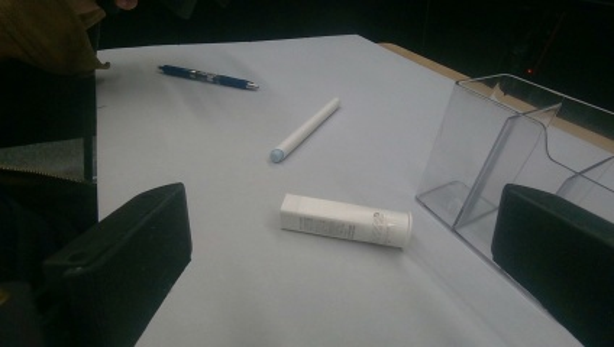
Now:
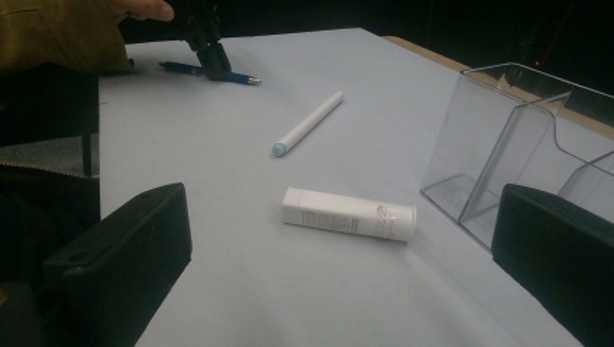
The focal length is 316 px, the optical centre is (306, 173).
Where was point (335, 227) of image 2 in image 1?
[332, 233]
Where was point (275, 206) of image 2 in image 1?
[273, 211]
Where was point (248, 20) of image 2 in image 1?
[245, 25]
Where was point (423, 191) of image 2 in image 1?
[419, 198]
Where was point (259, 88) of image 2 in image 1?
[257, 93]
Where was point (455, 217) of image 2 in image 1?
[450, 224]
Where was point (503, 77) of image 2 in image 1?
[497, 86]
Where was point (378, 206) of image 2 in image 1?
[375, 212]
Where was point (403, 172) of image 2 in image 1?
[399, 179]
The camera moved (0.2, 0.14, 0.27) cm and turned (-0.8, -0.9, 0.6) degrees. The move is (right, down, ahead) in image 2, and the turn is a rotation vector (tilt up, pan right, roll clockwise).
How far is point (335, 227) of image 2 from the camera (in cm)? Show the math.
In image 1: (332, 233)
Lens distortion: small
Without the rotation = (332, 233) rotated by (0.8, 0.9, -0.6) degrees = (338, 228)
Shift in x = 338 − 335 = 3 px, too small to triangulate
Depth ≈ 21.5 cm
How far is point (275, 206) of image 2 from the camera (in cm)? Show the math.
In image 1: (273, 211)
Lens distortion: small
Without the rotation = (273, 211) rotated by (0.8, 0.9, -0.6) degrees = (278, 207)
Shift in x = 278 − 275 = 3 px, too small to triangulate
Depth ≈ 23.8 cm
